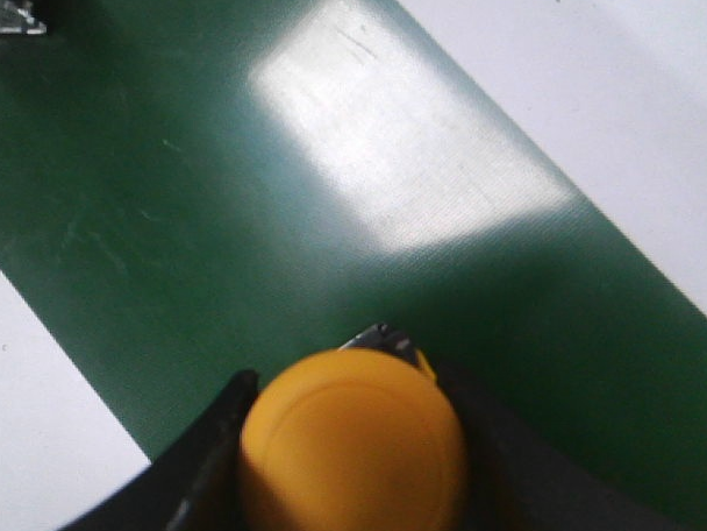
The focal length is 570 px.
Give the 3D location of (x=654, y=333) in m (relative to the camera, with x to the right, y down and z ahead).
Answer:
(0.079, 0.018, 0.153)

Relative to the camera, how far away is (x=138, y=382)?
0.176m

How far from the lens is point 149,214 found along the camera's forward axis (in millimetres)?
177

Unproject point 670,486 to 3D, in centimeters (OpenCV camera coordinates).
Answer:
(8.2, 5.7, 15.2)

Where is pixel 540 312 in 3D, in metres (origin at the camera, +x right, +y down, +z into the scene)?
(0.051, 0.013, 0.157)

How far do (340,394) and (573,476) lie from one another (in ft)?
0.112

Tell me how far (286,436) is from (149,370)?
0.339 ft

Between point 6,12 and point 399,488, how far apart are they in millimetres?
195

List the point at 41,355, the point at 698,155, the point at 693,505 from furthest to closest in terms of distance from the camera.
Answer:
the point at 41,355
the point at 698,155
the point at 693,505

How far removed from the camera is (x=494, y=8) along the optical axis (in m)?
0.230

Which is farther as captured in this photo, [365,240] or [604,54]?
[604,54]

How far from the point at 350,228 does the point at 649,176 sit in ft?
0.422

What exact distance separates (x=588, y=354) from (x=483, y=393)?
0.066 meters

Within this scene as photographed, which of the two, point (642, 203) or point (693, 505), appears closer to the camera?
point (693, 505)

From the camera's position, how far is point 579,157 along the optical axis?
0.739ft

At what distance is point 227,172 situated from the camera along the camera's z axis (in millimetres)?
173

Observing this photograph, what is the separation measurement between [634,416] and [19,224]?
7.52 inches

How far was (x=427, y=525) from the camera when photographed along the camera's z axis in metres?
0.083

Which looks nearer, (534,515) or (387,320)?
(534,515)

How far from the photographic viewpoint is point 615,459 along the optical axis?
0.507ft

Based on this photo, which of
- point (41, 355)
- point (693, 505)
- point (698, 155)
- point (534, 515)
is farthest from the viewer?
point (41, 355)

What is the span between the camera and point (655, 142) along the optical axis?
0.222 meters

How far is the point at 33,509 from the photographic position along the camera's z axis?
0.257 meters
